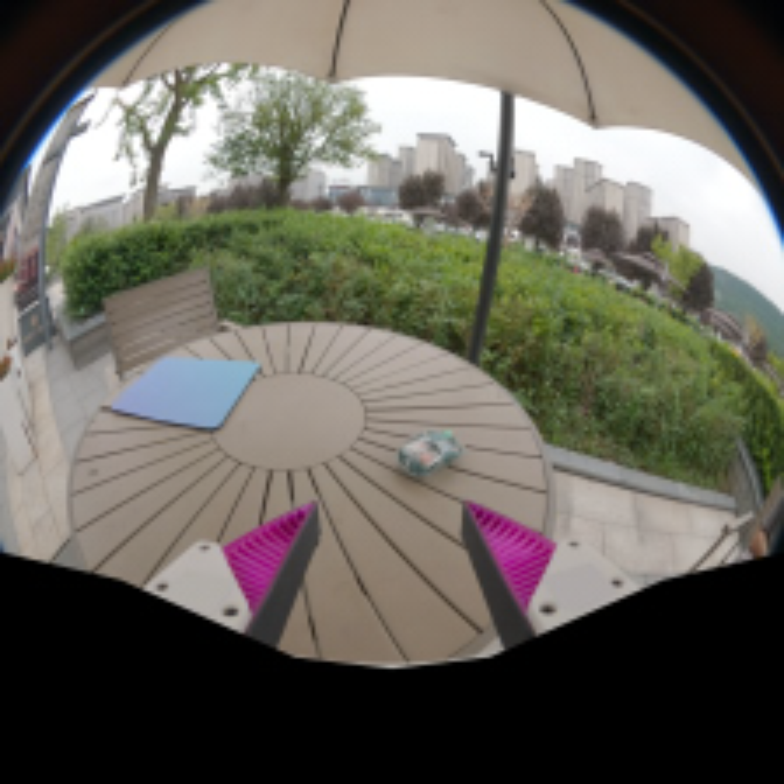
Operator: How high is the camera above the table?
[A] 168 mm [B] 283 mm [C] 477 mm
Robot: B
